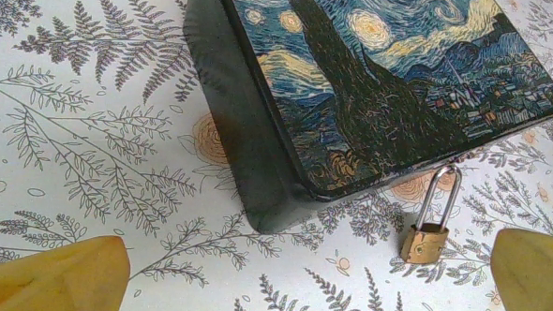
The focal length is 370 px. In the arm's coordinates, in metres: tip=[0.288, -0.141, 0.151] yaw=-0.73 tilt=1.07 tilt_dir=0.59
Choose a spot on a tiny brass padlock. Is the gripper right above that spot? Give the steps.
Tiny brass padlock: at (425, 243)
Spot straight below the gripper: (209, 302)
Gap right in the picture ~ 0.137 m
Gap up in the picture ~ 0.038 m
Picture right, in the arm's axes = (cos(yaw), sin(yaw)) = (cos(-0.73), sin(-0.73)) = (0.745, -0.667)
Picture up, in the arm's axes = (-sin(yaw), cos(yaw)) = (0.667, 0.745)
Move = gap right * picture right + gap up * picture up = 0.137 * (0.745, -0.667) + 0.038 * (0.667, 0.745) = (0.127, -0.063) m
New position = tip + move = (0.288, -0.141) + (0.127, -0.063) = (0.415, -0.204) m
Distance to move = sqrt(0.127**2 + (-0.063)**2) = 0.142 m
Lined up (within 0.02 m)? 0.142 >= 0.02, so no
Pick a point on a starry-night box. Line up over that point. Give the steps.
Starry-night box: at (360, 61)
Spot straight below the gripper: (209, 302)
Gap right in the picture ~ 0.055 m
Gap up in the picture ~ 0.119 m
Picture right, in the arm's axes = (cos(yaw), sin(yaw)) = (cos(-0.73), sin(-0.73)) = (0.745, -0.667)
Picture up, in the arm's axes = (-sin(yaw), cos(yaw)) = (0.667, 0.745)
Move = gap right * picture right + gap up * picture up = 0.055 * (0.745, -0.667) + 0.119 * (0.667, 0.745) = (0.120, 0.052) m
New position = tip + move = (0.288, -0.141) + (0.120, 0.052) = (0.408, -0.089) m
Distance to move = sqrt(0.120**2 + 0.052**2) = 0.131 m
Lined up to begin with (within 0.02 m)? 0.131 >= 0.02, so no
